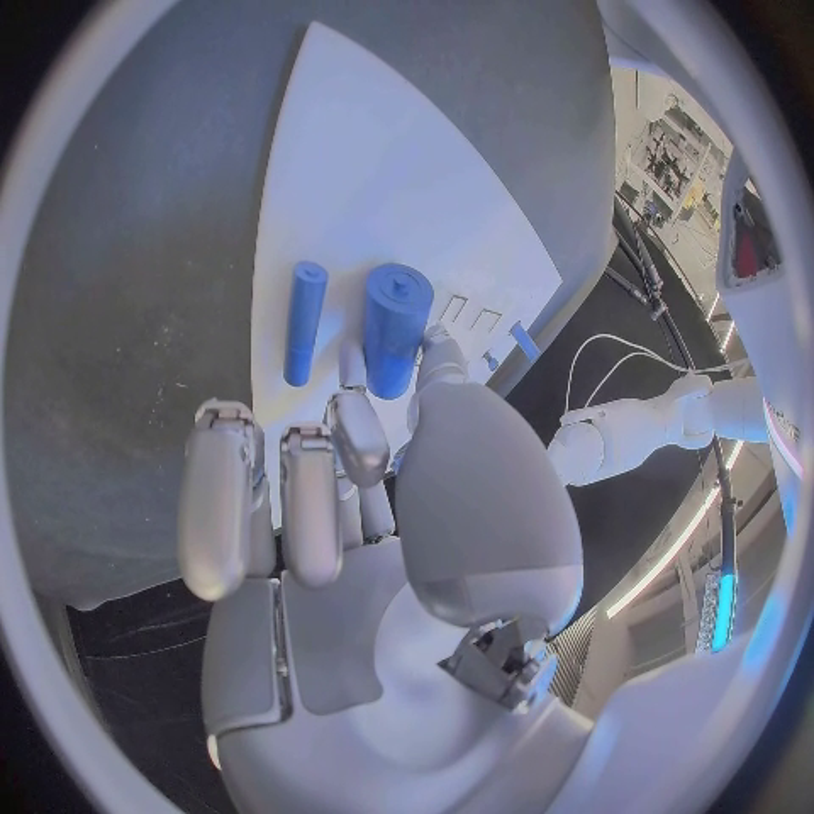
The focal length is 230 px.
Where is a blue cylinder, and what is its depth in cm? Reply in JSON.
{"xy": [309, 284], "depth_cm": 7.7}
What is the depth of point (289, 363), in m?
0.101
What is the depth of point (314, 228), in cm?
7.7
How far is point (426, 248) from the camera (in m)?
0.116
